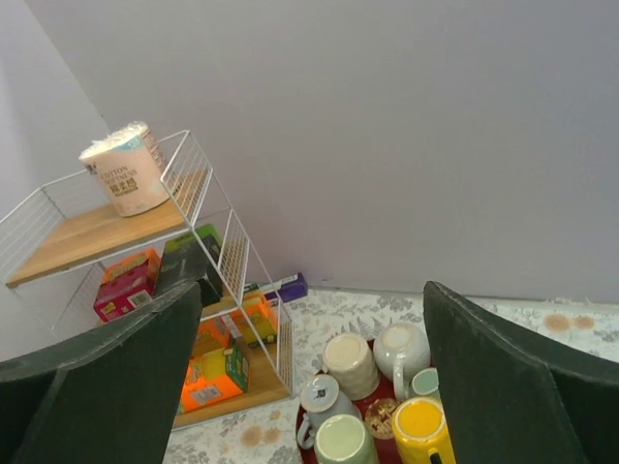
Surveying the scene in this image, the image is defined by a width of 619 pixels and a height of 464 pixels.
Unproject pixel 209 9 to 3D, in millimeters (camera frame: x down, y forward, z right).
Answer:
(-368, 675, -166)

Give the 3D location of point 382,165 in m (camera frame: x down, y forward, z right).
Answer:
(-0.117, 0.718, 0.130)

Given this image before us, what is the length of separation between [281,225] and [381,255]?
0.236 metres

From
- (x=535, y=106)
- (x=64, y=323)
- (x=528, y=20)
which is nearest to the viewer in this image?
(x=528, y=20)

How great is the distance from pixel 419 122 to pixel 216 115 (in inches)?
15.60

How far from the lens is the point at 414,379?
628 mm

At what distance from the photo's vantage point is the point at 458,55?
0.558 metres

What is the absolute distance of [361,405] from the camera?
0.698m

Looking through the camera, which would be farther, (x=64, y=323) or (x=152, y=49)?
(x=64, y=323)

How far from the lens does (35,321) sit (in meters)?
0.814

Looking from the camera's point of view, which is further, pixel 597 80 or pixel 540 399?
pixel 597 80

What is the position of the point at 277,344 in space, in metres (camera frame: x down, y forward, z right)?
(0.239, 0.860, -0.068)

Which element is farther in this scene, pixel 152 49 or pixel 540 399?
pixel 152 49

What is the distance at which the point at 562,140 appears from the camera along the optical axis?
0.568 metres

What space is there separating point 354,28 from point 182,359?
1.927 feet

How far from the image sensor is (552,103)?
1.786ft

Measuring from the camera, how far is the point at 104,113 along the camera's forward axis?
36.64 inches

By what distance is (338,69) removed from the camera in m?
0.645

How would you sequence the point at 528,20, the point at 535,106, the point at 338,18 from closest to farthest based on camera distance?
1. the point at 528,20
2. the point at 535,106
3. the point at 338,18

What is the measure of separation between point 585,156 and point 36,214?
978 millimetres

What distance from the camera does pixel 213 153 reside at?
0.874 meters

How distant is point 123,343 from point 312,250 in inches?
33.34

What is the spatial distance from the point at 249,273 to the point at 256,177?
0.290 metres
